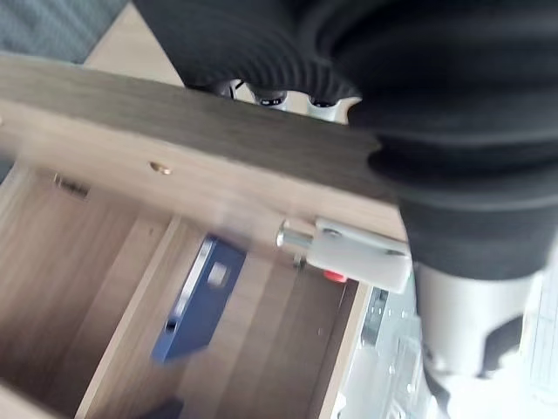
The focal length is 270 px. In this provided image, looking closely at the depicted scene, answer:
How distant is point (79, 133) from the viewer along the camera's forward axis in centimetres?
11.6

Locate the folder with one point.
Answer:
[196,301]

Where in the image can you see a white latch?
(357, 253)

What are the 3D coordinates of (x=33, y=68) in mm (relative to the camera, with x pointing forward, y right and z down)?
(117, -110, -69)

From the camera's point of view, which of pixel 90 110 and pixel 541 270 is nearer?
pixel 541 270

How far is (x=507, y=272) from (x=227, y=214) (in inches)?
6.23

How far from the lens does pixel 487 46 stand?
0.04 m

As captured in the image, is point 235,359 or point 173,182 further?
point 235,359

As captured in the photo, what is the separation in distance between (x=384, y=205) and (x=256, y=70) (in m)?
0.05

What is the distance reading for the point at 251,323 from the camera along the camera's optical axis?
2.147ft

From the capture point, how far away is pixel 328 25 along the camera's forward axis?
0.05 m

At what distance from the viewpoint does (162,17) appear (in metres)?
0.06

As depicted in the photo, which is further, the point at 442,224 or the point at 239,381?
the point at 239,381

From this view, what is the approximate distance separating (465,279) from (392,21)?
0.06 meters

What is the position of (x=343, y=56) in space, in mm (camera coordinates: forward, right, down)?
(55, 12, -34)

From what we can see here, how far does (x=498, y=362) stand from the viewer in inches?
2.91

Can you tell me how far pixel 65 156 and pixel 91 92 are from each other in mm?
110

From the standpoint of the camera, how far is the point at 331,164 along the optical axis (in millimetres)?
85

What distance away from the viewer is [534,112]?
42mm
